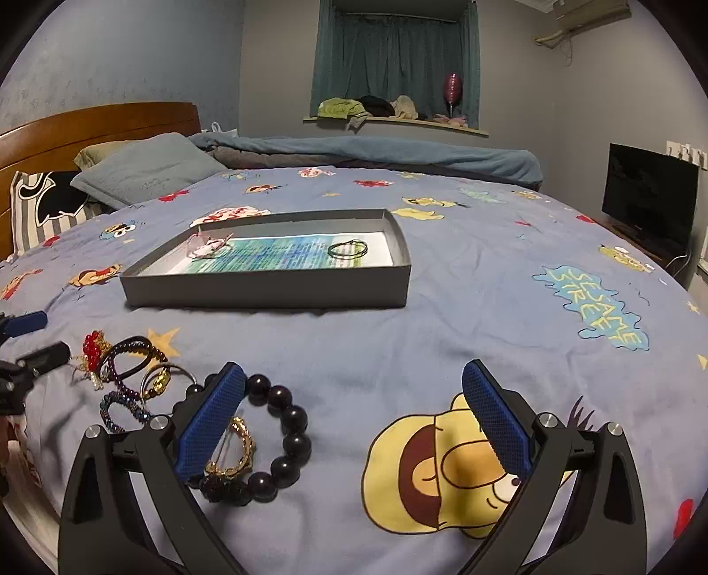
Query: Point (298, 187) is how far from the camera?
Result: The camera is 29.4 in from point (298, 187).
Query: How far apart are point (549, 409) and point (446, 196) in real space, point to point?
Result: It comes to 25.3 in.
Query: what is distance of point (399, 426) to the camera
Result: It's 5.0 in away.
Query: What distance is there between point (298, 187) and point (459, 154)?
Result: ~30.6 in
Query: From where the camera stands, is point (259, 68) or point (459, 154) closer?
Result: Should be point (459, 154).
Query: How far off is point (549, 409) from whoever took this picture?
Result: 4.7 in from the camera.
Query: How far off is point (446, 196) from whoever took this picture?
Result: Looks like 26.0 in.
